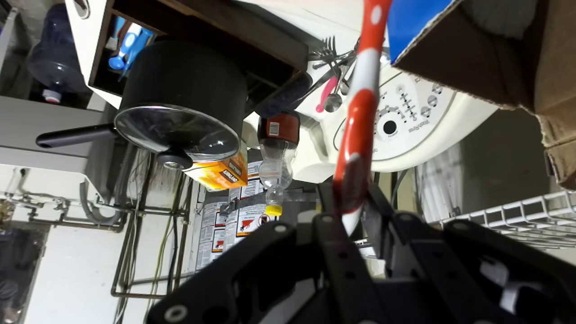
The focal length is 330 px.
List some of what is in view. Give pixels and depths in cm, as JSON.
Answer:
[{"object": "utensil", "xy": [360, 108], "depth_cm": 14.7}]

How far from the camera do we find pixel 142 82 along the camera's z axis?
1.497 ft

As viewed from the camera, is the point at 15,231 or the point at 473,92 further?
the point at 15,231

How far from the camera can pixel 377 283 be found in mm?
92

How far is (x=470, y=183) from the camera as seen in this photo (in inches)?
35.76

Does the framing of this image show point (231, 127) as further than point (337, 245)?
Yes

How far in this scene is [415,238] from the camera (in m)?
0.11

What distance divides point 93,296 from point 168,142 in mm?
1643

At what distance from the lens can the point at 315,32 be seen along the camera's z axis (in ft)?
1.77

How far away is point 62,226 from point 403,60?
6.832 feet

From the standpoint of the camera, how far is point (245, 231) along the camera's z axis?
1134mm

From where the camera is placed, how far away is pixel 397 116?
63.3 cm

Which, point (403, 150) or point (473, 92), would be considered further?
point (403, 150)

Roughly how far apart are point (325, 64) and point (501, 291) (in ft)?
1.80

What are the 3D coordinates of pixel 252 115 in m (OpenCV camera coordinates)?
(-0.092, -0.115, 0.786)

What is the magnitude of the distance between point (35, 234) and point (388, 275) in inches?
84.46

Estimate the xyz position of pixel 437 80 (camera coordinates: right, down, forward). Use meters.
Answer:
(0.112, -0.064, 0.252)

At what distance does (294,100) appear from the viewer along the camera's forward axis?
2.227 ft
